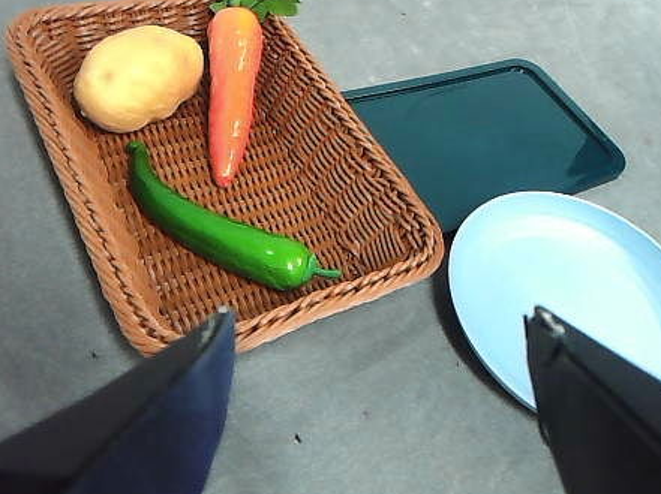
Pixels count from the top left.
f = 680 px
Of the pair the dark green tray at (x=483, y=133) and the orange carrot at (x=230, y=90), the one farther out is the dark green tray.
The camera is separated from the tan potato at (x=137, y=75) by 18 inches.
The green pepper at (x=212, y=232) sits 16 inches from the camera.
The brown wicker basket at (x=358, y=154) sits 18 inches from the camera.
End to end, the tan potato at (x=137, y=75) spans about 4 inches.
